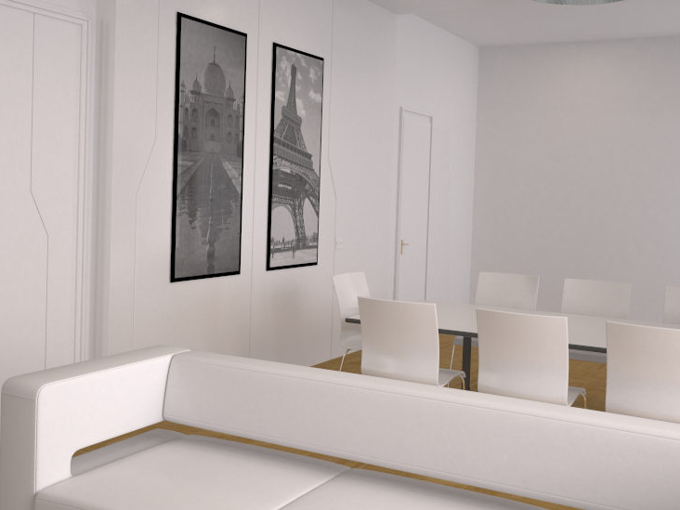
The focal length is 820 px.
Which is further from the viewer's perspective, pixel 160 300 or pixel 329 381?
pixel 160 300

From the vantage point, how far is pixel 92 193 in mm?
5005

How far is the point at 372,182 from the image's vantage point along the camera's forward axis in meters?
8.00

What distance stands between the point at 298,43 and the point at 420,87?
2.90m

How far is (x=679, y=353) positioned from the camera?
3.89 metres

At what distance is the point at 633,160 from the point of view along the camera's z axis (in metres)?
10.0

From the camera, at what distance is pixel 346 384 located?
9.43ft

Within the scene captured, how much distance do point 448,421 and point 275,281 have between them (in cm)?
401

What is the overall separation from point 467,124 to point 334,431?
27.3ft

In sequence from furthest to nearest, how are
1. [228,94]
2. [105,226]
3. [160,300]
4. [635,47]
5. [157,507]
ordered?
1. [635,47]
2. [228,94]
3. [160,300]
4. [105,226]
5. [157,507]

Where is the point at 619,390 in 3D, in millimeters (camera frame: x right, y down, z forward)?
(1369, 664, 4089)

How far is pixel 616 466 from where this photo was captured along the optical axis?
2.42 metres

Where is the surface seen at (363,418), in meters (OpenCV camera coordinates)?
(0.08, 0.55, 2.81)

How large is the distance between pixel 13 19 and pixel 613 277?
7925 mm

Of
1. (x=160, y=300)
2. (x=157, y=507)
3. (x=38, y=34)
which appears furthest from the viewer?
(x=160, y=300)

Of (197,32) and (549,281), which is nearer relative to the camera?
(197,32)

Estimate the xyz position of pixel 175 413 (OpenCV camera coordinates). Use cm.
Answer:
(-64, 61, 319)

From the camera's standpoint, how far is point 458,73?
10279 millimetres

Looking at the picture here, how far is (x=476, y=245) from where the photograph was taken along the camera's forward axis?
1105 cm

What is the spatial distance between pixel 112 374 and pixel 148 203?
7.87 ft

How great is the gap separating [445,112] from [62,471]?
7.90 m

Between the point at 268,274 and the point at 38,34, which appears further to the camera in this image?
the point at 268,274

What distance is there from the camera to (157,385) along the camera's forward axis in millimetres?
3190
